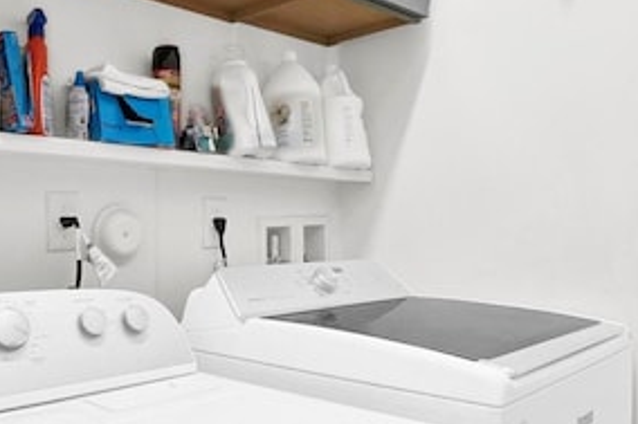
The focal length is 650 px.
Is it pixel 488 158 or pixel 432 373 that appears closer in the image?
pixel 432 373

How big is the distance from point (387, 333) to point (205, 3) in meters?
1.15

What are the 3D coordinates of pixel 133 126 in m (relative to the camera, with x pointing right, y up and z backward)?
(-0.46, 0.21, -1.56)

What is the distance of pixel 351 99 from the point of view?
2113 millimetres

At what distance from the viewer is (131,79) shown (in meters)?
1.55

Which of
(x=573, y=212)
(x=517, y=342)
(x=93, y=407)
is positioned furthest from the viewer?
(x=573, y=212)

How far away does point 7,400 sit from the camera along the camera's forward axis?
105 centimetres

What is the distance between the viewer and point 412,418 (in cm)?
120

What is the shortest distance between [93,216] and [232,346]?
0.53 m

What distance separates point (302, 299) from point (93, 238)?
0.57 m

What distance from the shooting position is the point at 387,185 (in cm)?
226

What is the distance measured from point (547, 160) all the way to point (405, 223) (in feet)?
1.51

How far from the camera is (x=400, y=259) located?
2.21 metres

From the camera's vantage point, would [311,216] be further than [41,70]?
Yes

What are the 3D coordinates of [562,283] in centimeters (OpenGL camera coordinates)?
(65, -20, -194)

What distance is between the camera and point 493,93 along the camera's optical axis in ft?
6.76

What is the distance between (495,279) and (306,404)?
103cm

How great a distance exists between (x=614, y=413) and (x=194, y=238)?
116 cm

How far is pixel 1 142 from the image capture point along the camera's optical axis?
1.21m

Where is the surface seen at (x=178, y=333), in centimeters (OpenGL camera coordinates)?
(-31, -27, -139)

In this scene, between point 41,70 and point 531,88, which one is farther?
point 531,88

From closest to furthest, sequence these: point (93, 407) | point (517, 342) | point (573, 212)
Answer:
point (93, 407) < point (517, 342) < point (573, 212)

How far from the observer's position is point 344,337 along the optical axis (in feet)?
4.29
